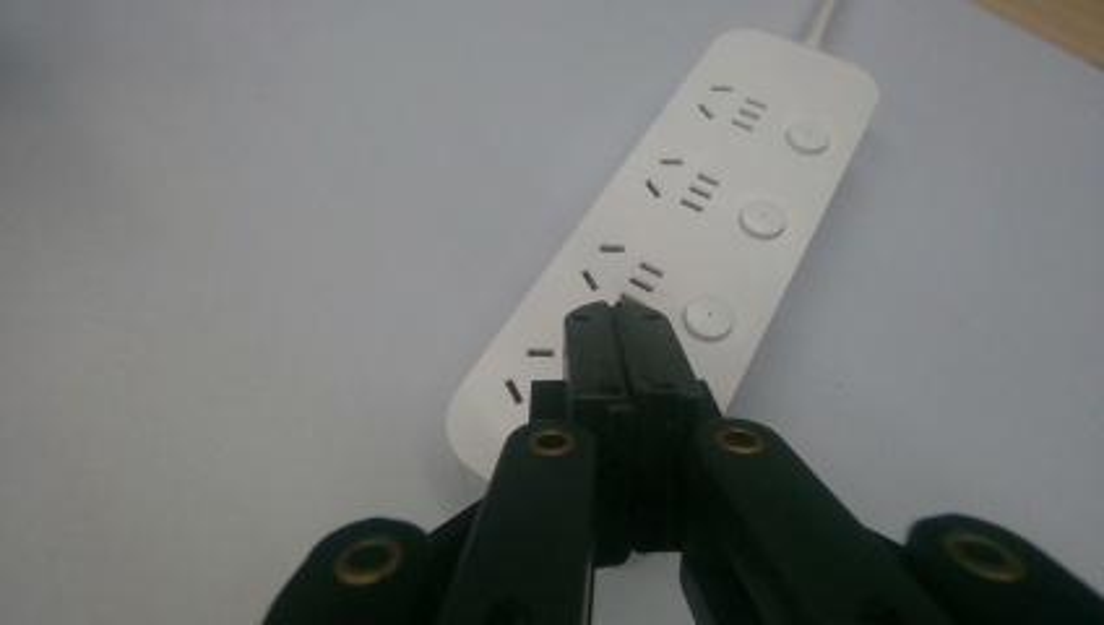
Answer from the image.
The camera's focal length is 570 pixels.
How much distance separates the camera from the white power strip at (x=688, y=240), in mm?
180 millimeters

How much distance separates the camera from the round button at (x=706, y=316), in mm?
166 millimeters

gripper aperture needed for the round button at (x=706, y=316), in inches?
0.6 inches

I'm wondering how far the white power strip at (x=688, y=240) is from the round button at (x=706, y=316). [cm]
2.8 centimeters

